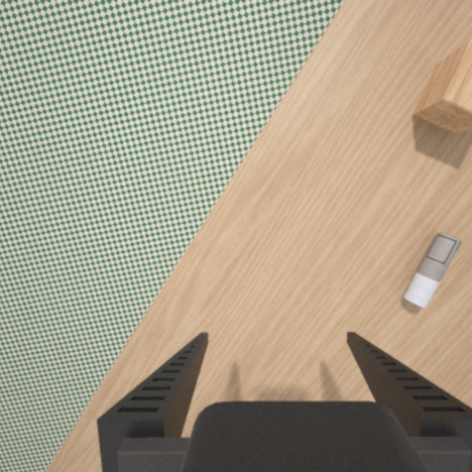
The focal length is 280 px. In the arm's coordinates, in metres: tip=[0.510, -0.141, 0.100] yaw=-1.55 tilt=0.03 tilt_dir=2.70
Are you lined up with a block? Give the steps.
Block: pixel (468, 88)
Going straight down, the gripper lands at: (272, 276)
Error right in the picture ≈ 0.142 m
Error up in the picture ≈ 0.158 m
Picture right, in the arm's axes = (cos(yaw), sin(yaw)) = (cos(-1.55), sin(-1.55)) = (0.021, -1.000)
Picture up, in the arm's axes = (-sin(yaw), cos(yaw)) = (1.000, 0.021)
Move = error right · picture right + error up · picture up = 0.142 · (0.021, -1.000) + 0.158 · (1.000, 0.021) = (0.161, -0.139) m
Goal = tip + move = (0.510, -0.141) + (0.161, -0.139) = (0.671, -0.280) m
Distance to move = √(0.161² + (-0.139)²) = 0.213 m
Lined up (within 0.02 m)? 0.213 ≥ 0.02, so no
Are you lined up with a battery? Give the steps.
Battery: pixel (432, 268)
Going straight down, the gripper lands at: (272, 276)
Error right in the picture ≈ 0.146 m
Error up in the picture ≈ 0.014 m
Picture right, in the arm's axes = (cos(yaw), sin(yaw)) = (cos(-1.55), sin(-1.55)) = (0.021, -1.000)
Picture up, in the arm's axes = (-sin(yaw), cos(yaw)) = (1.000, 0.021)
Move = error right · picture right + error up · picture up = 0.146 · (0.021, -1.000) + 0.014 · (1.000, 0.021) = (0.017, -0.146) m
Goal = tip + move = (0.510, -0.141) + (0.017, -0.146) = (0.527, -0.287) m
Distance to move = √(0.017² + (-0.146)²) = 0.147 m
Lined up (within 0.02 m)? 0.147 ≥ 0.02, so no
